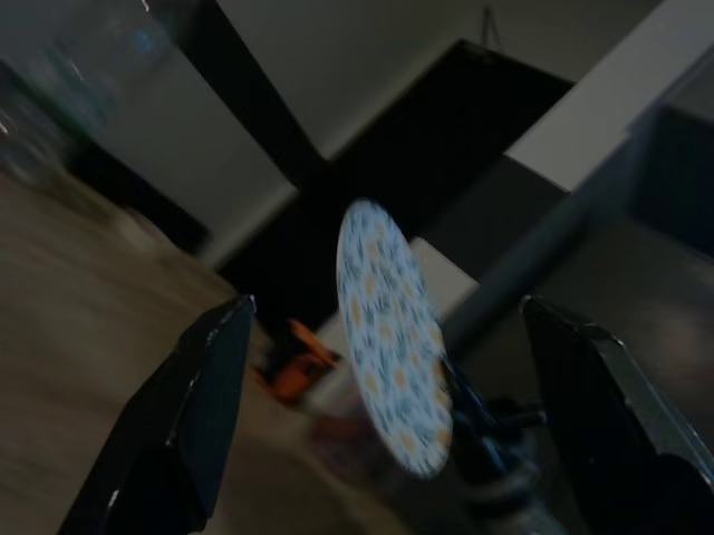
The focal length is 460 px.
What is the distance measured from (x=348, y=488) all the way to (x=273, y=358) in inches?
7.66

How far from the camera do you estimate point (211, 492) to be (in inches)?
3.05

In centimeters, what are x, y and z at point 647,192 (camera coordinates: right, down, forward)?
(65.5, -16.2, 102.3)

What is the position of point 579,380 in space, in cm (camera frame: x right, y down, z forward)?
(4.0, 2.1, 8.2)

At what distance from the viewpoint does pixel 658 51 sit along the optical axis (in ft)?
3.126

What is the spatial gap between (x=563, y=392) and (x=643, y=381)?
0.017 meters

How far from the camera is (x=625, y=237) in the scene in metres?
1.048

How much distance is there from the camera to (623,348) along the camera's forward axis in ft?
0.259

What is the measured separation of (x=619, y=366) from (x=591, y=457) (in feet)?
0.054

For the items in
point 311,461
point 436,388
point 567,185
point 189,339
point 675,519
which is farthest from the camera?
point 567,185

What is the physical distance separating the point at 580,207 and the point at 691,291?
0.299 metres

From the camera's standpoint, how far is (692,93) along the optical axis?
90.4cm

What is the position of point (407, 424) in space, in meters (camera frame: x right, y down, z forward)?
(0.035, 0.116, 0.327)

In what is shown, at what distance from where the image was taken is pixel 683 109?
892 mm

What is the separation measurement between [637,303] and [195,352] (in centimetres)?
109.1

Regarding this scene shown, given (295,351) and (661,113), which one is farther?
(661,113)

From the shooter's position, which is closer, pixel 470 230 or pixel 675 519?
pixel 675 519

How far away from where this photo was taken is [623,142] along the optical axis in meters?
0.895

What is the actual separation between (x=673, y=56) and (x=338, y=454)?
1.023m

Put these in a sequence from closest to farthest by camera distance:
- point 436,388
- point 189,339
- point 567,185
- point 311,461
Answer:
1. point 189,339
2. point 436,388
3. point 311,461
4. point 567,185

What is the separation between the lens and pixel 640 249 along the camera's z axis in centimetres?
102.5

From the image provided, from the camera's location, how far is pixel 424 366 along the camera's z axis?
383 mm
